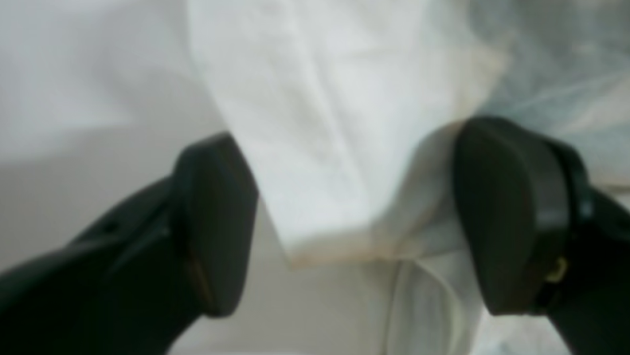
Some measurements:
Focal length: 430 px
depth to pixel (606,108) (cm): 9
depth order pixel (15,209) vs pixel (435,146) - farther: pixel (15,209)
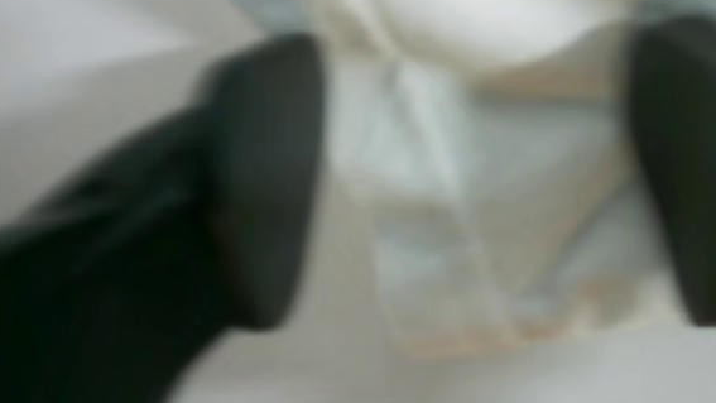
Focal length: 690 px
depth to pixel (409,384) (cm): 17
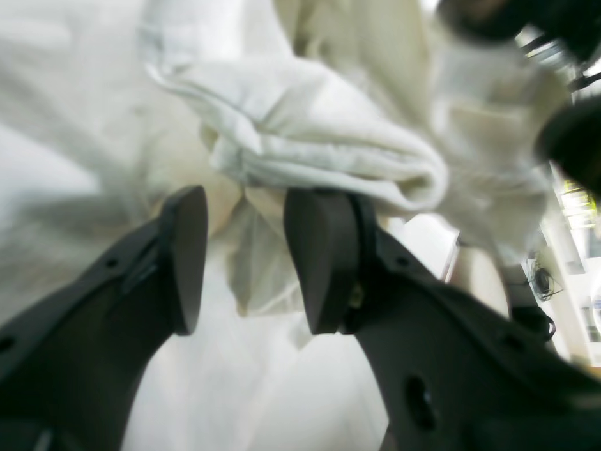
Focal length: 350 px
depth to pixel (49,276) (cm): 12
